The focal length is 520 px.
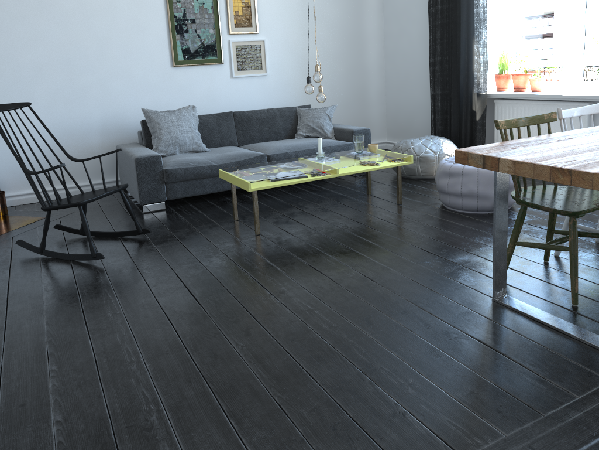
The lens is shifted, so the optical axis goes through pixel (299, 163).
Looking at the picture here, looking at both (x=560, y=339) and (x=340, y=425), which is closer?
(x=340, y=425)

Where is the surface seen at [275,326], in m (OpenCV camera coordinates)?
(-0.11, 0.73, 2.31)

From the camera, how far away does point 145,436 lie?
1652mm

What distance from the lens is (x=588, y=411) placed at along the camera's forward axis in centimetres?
164

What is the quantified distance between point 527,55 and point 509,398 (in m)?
4.39

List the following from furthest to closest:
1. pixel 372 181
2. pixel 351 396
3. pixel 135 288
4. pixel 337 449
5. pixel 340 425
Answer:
pixel 372 181
pixel 135 288
pixel 351 396
pixel 340 425
pixel 337 449

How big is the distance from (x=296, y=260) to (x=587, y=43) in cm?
357

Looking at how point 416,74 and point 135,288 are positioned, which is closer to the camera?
point 135,288

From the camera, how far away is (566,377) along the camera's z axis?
183cm

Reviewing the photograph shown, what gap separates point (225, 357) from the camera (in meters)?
2.08

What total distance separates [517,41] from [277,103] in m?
2.68

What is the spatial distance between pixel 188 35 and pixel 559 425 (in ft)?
15.9

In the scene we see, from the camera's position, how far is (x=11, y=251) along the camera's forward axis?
359 cm

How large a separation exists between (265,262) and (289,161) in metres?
8.71

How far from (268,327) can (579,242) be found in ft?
6.59

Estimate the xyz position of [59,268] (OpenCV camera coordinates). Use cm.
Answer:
(-148, 65, 318)

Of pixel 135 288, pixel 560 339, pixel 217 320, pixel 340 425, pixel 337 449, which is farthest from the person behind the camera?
pixel 135 288

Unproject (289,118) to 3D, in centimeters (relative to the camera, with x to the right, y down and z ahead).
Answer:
(-11, -50, 567)

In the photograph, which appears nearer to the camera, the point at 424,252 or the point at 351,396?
the point at 351,396

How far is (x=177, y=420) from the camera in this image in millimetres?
1717

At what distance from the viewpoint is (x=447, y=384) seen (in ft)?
6.01

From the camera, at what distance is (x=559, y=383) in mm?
1795

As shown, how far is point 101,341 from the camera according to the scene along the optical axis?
7.44ft
